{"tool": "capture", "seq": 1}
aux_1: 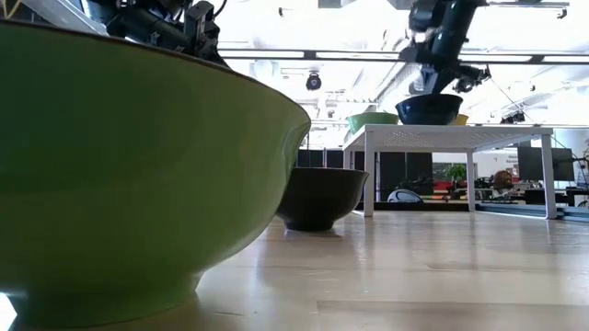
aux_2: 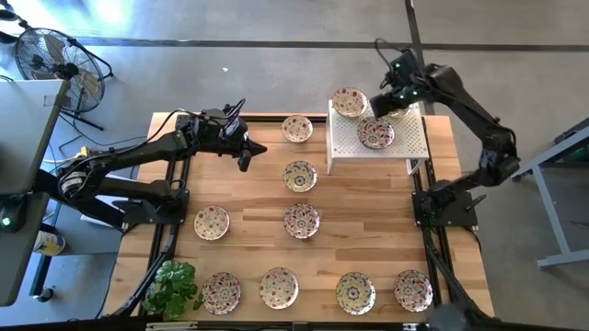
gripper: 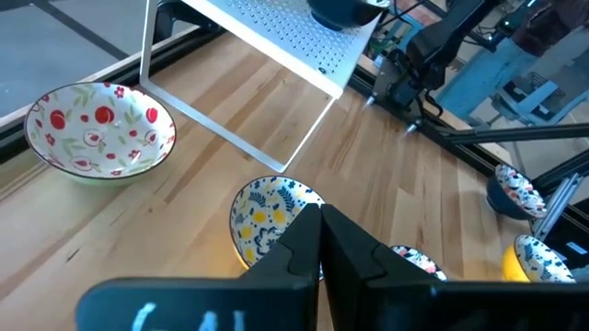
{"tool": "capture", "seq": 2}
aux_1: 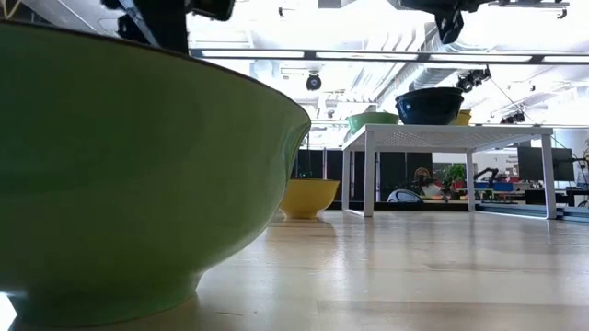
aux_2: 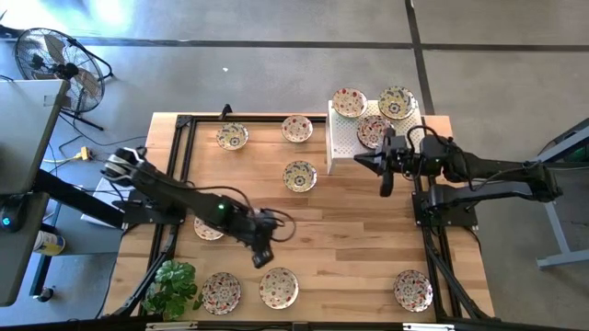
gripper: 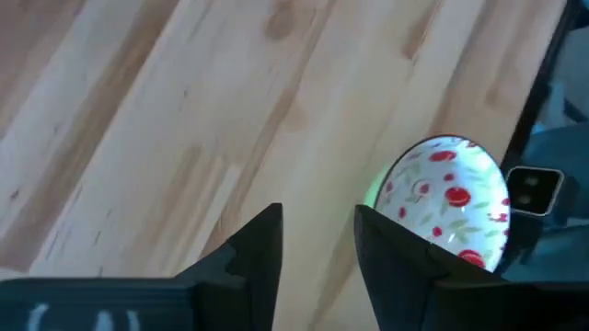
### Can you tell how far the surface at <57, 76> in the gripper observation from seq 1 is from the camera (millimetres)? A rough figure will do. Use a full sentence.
In camera coordinates, the surface at <57, 76> in the gripper observation from seq 1 has a depth of 1336 mm.

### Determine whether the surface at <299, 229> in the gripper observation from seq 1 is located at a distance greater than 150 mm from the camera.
No

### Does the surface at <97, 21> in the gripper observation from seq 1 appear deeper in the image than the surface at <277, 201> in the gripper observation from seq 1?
Yes

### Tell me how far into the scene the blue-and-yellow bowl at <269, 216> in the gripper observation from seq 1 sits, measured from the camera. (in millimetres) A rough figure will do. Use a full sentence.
The image puts the blue-and-yellow bowl at <269, 216> in the gripper observation from seq 1 at a depth of 345 mm.

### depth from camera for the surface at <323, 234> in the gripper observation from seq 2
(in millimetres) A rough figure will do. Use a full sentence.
From the look of it, the surface at <323, 234> in the gripper observation from seq 2 is 235 mm from the camera.

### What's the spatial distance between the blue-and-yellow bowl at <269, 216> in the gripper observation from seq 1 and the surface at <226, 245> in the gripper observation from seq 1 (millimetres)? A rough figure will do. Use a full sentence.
The distance from the blue-and-yellow bowl at <269, 216> in the gripper observation from seq 1 to the surface at <226, 245> in the gripper observation from seq 1 is 59 mm.

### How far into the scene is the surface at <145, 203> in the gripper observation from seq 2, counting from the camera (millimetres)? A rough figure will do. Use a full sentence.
The z-distance from the camera to the surface at <145, 203> in the gripper observation from seq 2 is 193 mm.

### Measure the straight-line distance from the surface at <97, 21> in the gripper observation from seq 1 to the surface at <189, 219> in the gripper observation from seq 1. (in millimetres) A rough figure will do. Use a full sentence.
The distance of the surface at <97, 21> in the gripper observation from seq 1 from the surface at <189, 219> in the gripper observation from seq 1 is about 1881 mm.

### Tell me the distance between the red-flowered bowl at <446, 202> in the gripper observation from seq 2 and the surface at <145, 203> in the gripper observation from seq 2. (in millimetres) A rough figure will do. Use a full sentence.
The surface at <145, 203> in the gripper observation from seq 2 lies at a distance from the red-flowered bowl at <446, 202> in the gripper observation from seq 2 of about 226 mm.

